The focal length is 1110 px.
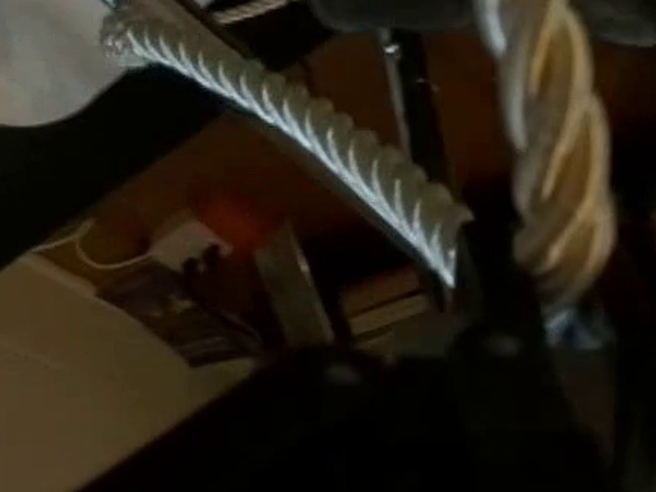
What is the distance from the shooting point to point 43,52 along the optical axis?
79.9cm

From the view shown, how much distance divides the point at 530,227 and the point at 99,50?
69.5 centimetres

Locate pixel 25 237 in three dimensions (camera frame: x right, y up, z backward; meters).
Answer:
(-0.284, 0.009, -1.046)

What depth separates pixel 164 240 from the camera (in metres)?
1.683

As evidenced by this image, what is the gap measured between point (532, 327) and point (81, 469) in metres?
1.549

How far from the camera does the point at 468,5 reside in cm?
50.2

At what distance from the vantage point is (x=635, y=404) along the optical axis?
0.132m

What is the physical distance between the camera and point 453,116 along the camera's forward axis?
162.3cm

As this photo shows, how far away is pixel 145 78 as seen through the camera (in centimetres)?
91.6

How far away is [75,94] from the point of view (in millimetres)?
832

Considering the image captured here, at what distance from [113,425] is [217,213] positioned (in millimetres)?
361

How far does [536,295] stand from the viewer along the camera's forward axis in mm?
151

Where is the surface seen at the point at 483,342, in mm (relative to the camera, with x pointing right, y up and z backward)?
(18, -11, -129)

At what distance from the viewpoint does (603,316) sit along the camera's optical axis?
145 mm

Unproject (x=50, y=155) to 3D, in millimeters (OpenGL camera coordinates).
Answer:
(-242, 80, -971)
